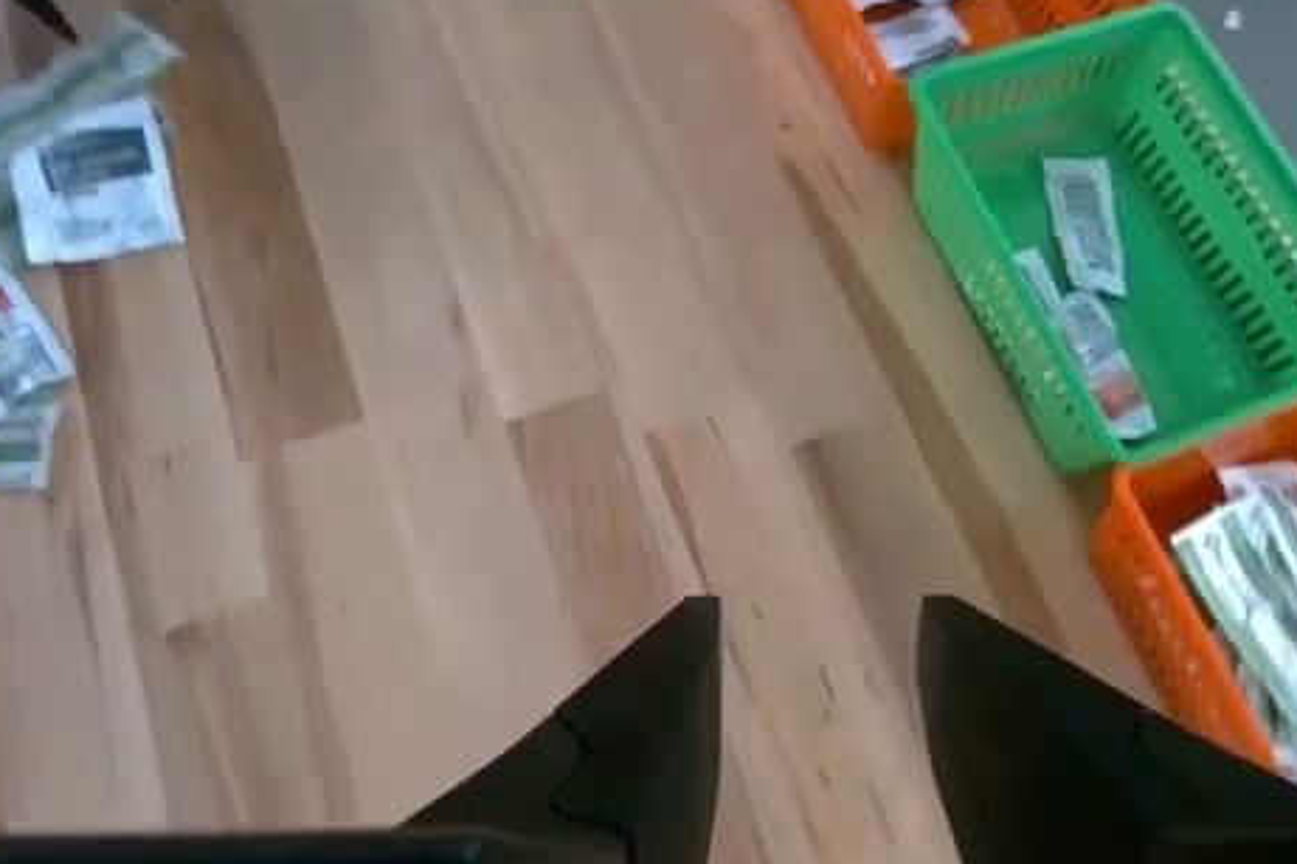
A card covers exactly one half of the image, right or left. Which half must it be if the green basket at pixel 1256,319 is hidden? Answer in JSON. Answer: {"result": "right"}
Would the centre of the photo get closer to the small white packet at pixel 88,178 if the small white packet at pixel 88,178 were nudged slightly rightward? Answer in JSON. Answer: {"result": "yes"}
